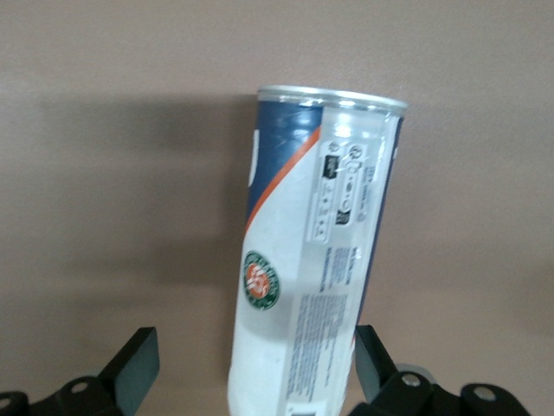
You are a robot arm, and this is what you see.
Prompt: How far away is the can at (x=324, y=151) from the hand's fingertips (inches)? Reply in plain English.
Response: My estimate: 3.6in.

